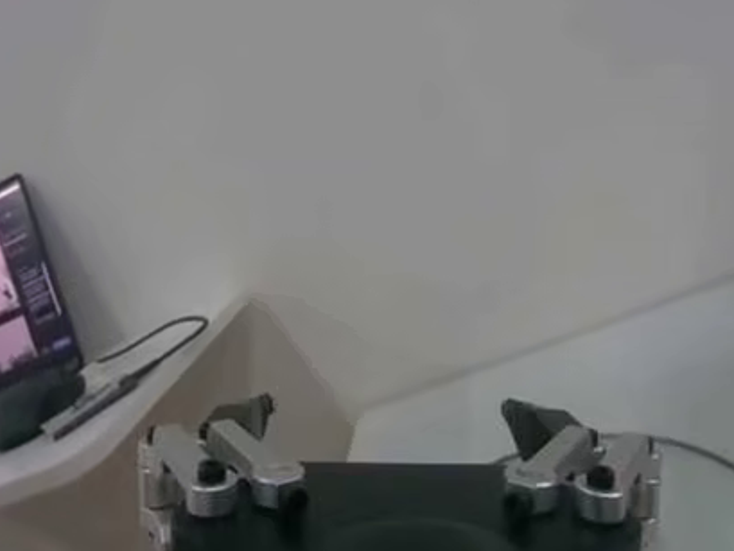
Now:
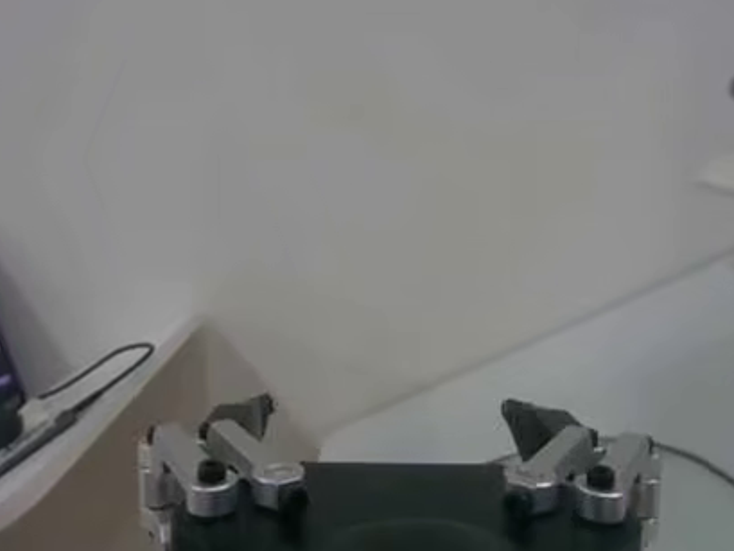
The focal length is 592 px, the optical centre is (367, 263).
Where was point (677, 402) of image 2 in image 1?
[711, 407]
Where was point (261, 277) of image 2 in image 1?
[308, 259]
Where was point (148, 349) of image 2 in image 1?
[202, 322]
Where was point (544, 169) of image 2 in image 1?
[593, 170]
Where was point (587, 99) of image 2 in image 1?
[641, 103]
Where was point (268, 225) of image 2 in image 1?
[318, 209]
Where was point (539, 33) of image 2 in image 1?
[597, 35]
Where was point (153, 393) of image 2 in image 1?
[199, 364]
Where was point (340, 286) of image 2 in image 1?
[384, 272]
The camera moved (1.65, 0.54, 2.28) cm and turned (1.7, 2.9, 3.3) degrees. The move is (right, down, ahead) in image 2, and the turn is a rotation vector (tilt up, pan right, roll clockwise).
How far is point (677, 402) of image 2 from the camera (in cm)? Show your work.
In image 1: (711, 407)
Lens distortion: small
Without the rotation = (711, 407) rotated by (-1.7, -2.9, -3.3) degrees = (682, 403)
Disparity in x = 682 - 677 = 5 px, too small to triangulate
Estimated depth ≈ 46.6 cm
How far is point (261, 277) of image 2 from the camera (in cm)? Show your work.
In image 1: (308, 259)
Lens distortion: small
Without the rotation = (308, 259) rotated by (-1.7, -2.9, -3.3) degrees = (278, 281)
Disparity in x = 278 - 261 = 17 px
Pixels from centre = 278 - 367 = -89 px
Depth = (focal length * move right - pixels from centre * move ahead) / disparity = (592 * 1.65 - (-89) * 2.28) / 17 = (976.8 - (-202.92)) / 17 = 1179.72 / 17 = 69.4 cm
